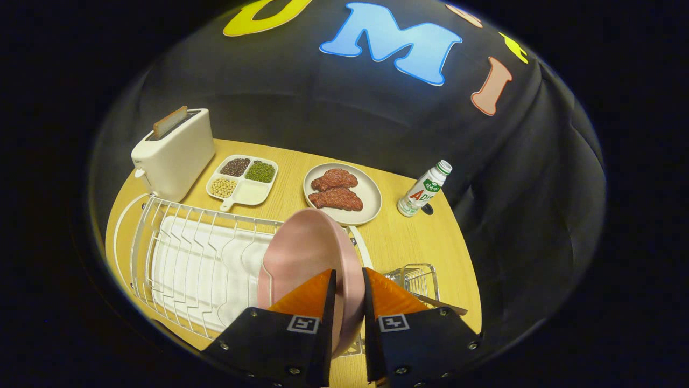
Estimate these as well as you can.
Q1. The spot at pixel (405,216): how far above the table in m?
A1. 0.000 metres

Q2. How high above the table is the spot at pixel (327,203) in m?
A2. 0.020 metres

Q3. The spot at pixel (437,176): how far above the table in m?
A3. 0.163 metres

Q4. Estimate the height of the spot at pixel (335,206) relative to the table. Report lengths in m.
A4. 0.016 metres

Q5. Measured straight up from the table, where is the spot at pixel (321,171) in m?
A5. 0.023 metres

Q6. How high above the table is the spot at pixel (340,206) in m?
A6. 0.018 metres

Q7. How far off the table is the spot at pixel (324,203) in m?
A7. 0.021 metres

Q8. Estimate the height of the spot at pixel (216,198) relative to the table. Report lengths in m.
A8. 0.000 metres

